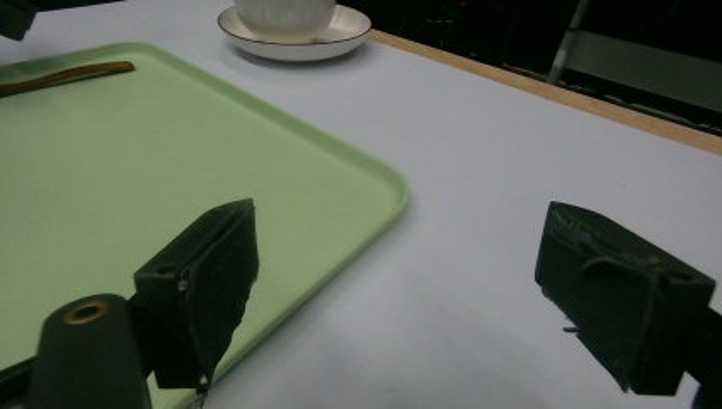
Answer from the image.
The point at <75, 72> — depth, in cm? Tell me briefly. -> From the lens, the point at <75, 72> is about 34.4 centimeters away.
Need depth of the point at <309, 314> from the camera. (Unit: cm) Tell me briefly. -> The point at <309, 314> lies at roughly 18.4 centimeters from the camera.
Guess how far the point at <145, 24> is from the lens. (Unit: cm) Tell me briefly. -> The z-distance from the camera to the point at <145, 24> is 48.7 centimeters.
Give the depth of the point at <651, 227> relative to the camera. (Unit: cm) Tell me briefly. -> Relative to the camera, the point at <651, 227> sits at a depth of 24.8 centimeters.
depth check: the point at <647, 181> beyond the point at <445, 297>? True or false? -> True
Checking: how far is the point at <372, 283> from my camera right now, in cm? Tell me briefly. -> The distance from the camera to the point at <372, 283> is 20.0 centimeters.
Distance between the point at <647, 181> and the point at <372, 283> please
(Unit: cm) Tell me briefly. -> Measured point to point, the point at <647, 181> and the point at <372, 283> are 24.3 centimeters apart.
